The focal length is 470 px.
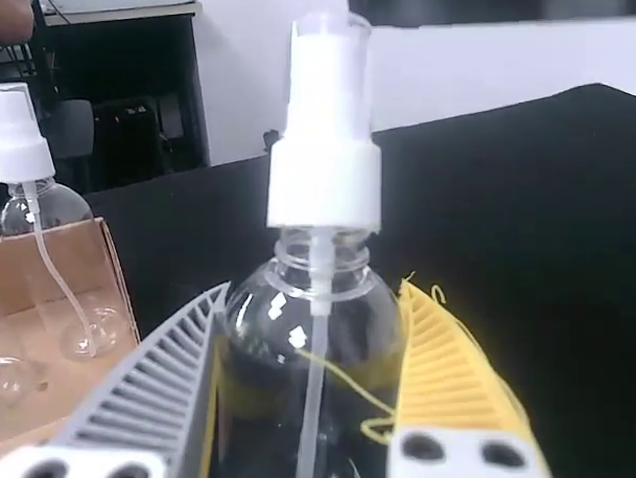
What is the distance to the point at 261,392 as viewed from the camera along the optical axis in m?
0.10

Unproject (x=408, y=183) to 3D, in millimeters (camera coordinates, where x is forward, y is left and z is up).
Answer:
(508, -97, 59)

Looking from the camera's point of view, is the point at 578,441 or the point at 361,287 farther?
the point at 578,441

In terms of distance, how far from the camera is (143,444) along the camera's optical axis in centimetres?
7.8

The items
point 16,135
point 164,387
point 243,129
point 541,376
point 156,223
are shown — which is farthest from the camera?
point 243,129

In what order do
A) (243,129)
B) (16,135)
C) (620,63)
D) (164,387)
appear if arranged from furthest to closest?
(243,129) > (620,63) > (16,135) > (164,387)

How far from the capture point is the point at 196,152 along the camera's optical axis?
1.59m

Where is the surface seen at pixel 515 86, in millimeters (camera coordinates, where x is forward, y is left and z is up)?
(841, -346, 268)

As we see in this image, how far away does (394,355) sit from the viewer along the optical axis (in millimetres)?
102

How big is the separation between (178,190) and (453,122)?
395mm

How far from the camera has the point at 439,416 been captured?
83 millimetres

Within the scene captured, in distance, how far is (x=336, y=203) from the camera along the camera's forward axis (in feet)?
0.31

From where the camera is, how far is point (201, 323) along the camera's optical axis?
0.11 meters

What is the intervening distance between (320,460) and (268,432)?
0.50 inches

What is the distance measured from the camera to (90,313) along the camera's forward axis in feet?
0.93

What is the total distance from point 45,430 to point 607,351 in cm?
32.8

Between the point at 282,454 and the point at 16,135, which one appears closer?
the point at 282,454

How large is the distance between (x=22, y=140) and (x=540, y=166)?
50.8cm

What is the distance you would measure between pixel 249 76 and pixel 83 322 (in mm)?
1350

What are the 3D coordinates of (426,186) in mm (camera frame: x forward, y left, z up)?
(500, -114, 55)

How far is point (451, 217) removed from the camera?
1.459ft

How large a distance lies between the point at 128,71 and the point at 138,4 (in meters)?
0.20

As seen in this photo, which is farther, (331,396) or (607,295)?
(607,295)
